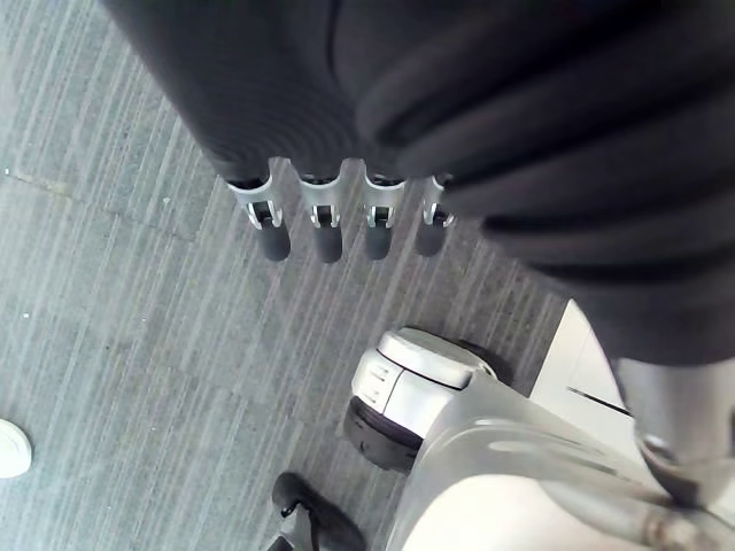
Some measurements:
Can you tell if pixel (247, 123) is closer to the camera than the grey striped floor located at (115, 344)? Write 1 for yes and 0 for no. 1
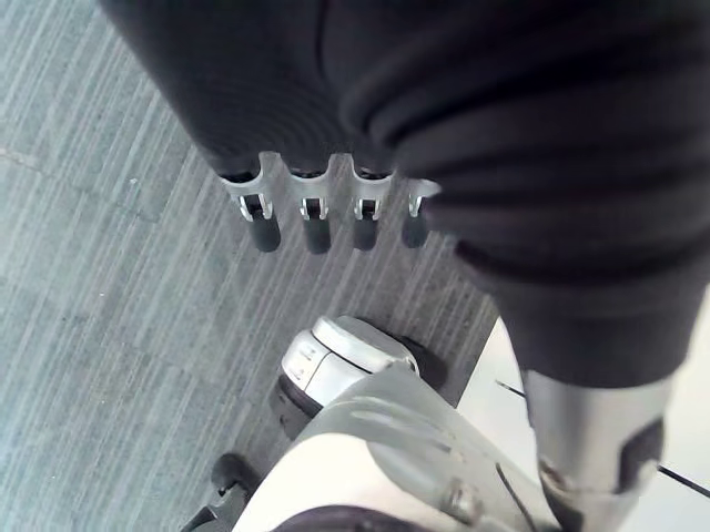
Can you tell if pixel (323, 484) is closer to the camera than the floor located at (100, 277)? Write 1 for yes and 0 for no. 1
